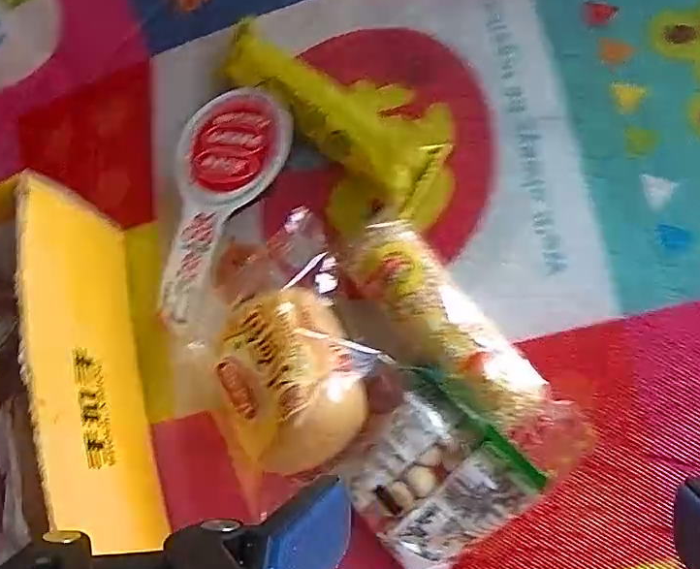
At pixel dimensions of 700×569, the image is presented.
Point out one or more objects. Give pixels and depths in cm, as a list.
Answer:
- red-and-white paddle-shaped pack (223, 176): 32.2 cm
- long yellow-red stick pack (446, 311): 26.9 cm
- round yellow bun pack (290, 392): 26.0 cm
- green-yellow bar (336, 110): 30.7 cm

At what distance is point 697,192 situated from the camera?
270mm

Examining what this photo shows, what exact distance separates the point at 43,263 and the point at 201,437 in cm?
10.3

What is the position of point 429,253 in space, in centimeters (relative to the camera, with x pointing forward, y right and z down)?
(28.3, 3.1, -1.2)

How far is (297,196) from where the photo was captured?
32.8cm

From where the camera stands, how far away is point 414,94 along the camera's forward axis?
0.32 m

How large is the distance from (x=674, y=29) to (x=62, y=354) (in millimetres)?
295

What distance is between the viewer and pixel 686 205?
0.887 feet

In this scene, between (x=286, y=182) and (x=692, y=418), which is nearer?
(x=692, y=418)

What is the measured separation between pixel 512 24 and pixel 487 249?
0.357ft

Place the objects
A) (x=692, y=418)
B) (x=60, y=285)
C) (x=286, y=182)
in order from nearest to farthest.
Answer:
(x=692, y=418)
(x=60, y=285)
(x=286, y=182)

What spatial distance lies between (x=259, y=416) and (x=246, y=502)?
0.06 m

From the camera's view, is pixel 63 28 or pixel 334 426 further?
pixel 63 28

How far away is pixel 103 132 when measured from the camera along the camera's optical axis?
37.7cm

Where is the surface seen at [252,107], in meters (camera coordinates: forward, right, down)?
(0.325, -0.046, -0.080)

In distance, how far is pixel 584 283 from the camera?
0.28 m

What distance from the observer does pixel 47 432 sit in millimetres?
251

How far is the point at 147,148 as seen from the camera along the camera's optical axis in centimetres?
36.3
